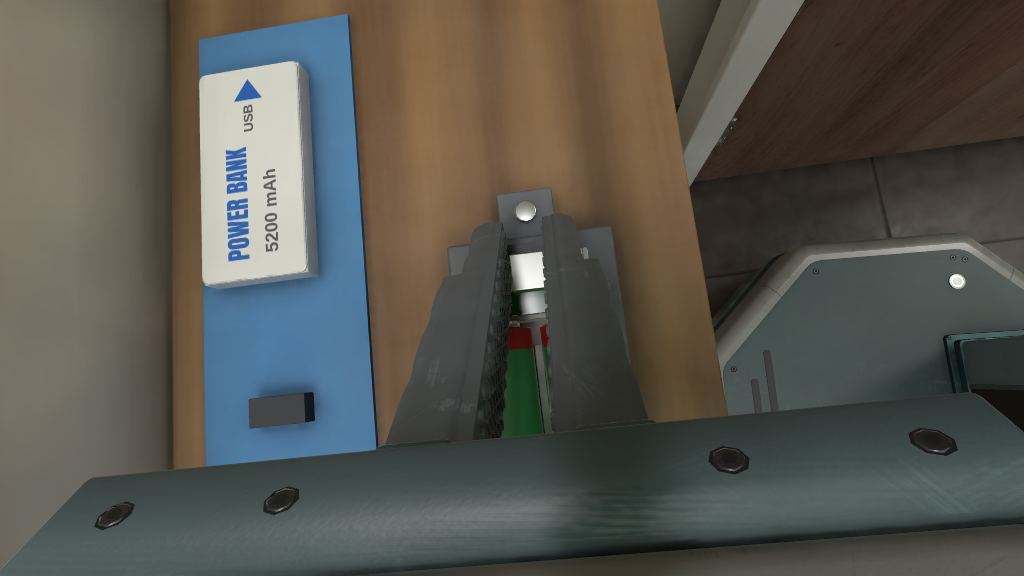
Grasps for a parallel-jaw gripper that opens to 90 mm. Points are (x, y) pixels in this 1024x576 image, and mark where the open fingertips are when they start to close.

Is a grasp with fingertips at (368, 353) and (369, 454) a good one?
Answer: No

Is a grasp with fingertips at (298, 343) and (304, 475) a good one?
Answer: Yes

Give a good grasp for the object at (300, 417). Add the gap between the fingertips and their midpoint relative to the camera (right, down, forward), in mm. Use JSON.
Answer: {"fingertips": [[286, 367], [286, 452]], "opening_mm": 35, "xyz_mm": [-95, 51, 234]}

